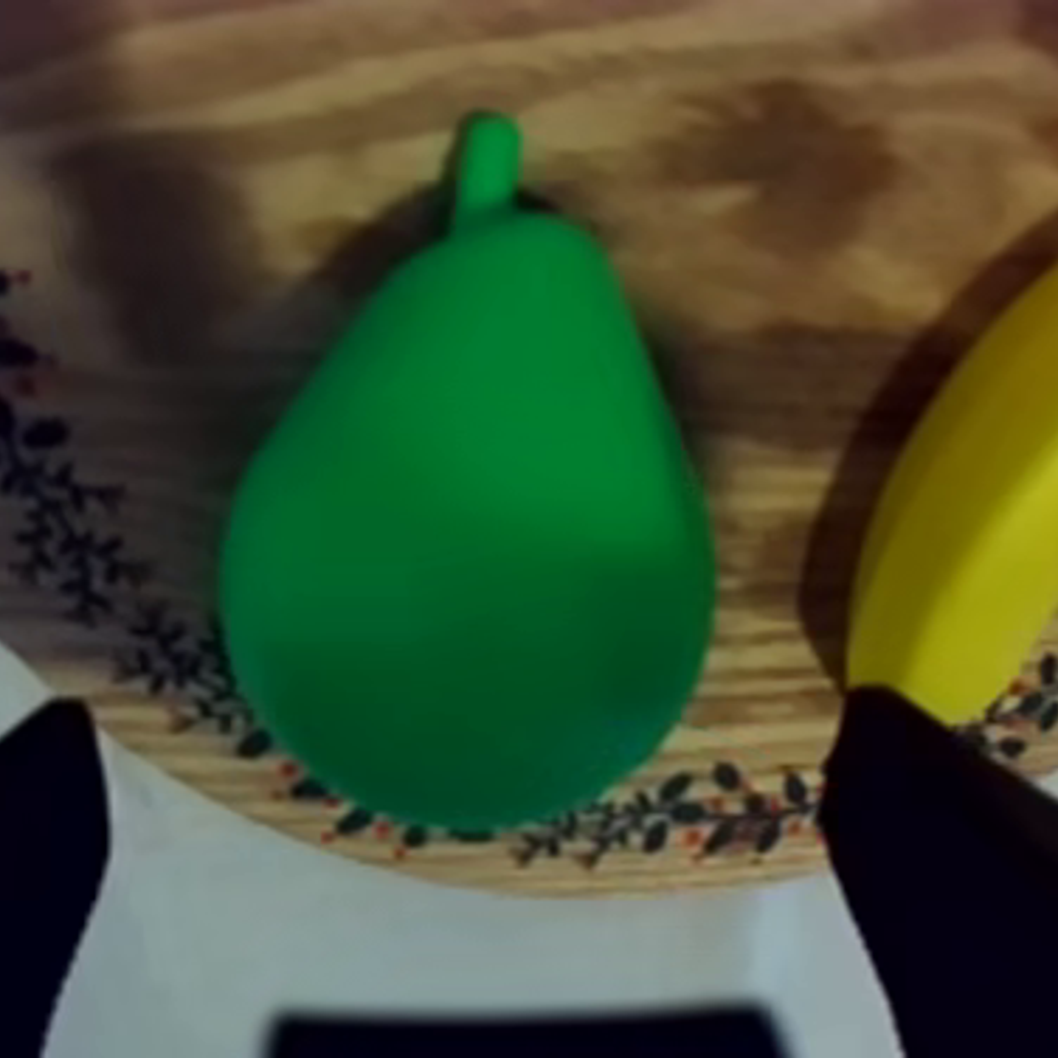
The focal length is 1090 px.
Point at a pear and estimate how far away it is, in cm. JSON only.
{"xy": [471, 578], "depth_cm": 13.9}
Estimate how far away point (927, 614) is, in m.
0.171
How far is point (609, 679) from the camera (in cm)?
14.4
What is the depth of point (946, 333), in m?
0.179
